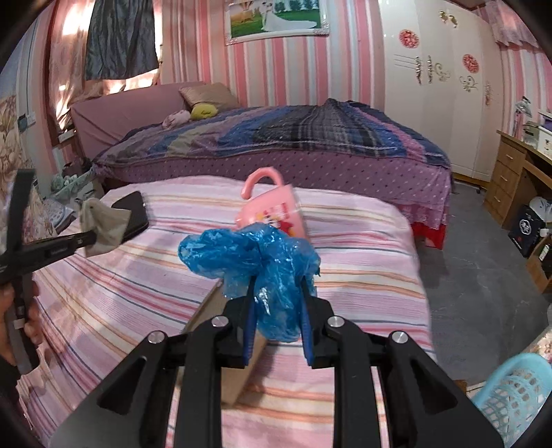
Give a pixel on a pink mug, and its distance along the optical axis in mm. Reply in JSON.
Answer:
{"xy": [273, 214], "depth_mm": 214}

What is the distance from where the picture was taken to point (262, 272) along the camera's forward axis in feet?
0.347

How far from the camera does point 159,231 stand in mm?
303

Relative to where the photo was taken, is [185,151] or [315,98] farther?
[315,98]

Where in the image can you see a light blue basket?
[514,389]

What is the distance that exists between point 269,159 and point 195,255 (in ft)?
2.333

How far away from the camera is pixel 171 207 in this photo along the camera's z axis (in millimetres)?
346

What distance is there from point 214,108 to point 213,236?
79.98 inches

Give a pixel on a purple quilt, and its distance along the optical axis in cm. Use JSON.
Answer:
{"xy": [293, 145], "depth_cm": 73.4}

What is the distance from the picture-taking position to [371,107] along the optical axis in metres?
2.085

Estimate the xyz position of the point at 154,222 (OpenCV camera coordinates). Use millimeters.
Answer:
(-210, -6, 322)

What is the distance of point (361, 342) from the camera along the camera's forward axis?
0.061 meters

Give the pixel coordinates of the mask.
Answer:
(104, 227)

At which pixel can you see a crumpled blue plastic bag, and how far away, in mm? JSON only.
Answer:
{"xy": [255, 252], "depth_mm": 112}

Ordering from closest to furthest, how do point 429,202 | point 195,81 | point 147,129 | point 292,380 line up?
point 292,380
point 429,202
point 147,129
point 195,81

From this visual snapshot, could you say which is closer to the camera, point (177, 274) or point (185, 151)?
point (177, 274)

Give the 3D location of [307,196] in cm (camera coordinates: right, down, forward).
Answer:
(4.9, -4.9, 33.9)

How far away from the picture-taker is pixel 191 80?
7.191ft

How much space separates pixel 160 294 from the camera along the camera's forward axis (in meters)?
0.206

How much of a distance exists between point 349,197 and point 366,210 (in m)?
0.039

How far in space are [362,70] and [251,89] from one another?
1.415 m

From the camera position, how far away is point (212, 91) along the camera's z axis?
215.2 cm
